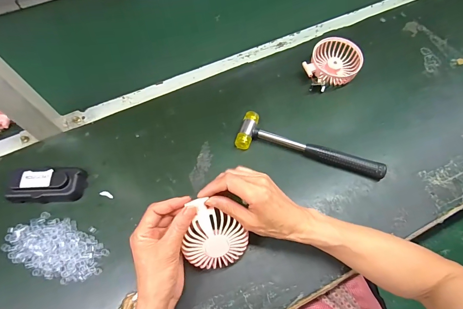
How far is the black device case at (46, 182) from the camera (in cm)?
41.7
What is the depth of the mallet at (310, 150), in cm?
45.8
